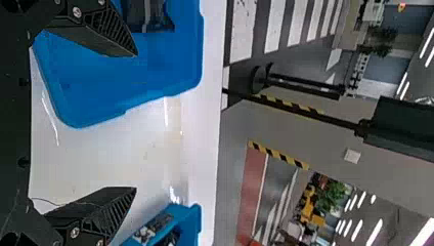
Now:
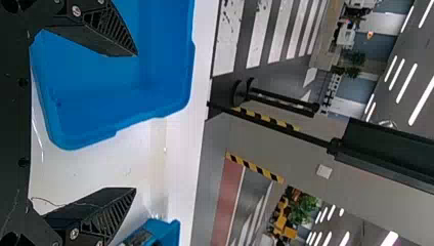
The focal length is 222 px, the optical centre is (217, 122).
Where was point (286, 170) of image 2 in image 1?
[310, 156]
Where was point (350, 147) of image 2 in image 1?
[381, 127]
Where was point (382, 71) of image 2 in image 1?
[416, 46]
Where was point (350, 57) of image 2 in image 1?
[379, 34]
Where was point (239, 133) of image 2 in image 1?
[260, 121]
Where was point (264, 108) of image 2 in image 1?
[286, 93]
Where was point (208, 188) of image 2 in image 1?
[231, 176]
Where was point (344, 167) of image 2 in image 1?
[374, 151]
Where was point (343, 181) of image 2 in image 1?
[374, 166]
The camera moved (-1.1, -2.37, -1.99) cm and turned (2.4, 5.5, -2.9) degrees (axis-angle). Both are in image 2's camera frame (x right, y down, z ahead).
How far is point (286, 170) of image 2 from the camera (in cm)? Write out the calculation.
In image 1: (310, 156)
Lens distortion: small
With the camera's turn undone = (310, 156) rotated by (-2.4, -5.5, 2.9) degrees = (284, 168)
Disparity in x = 284 - 286 = -2 px, too small to triangulate
Estimated depth ~ 255.6 cm
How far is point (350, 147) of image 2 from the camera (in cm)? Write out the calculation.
In image 1: (381, 127)
Lens distortion: small
With the camera's turn undone = (381, 127) rotated by (-2.4, -5.5, 2.9) degrees = (350, 143)
Disparity in y = 143 - 147 = -4 px, too small to triangulate
Estimated depth ~ 146.7 cm
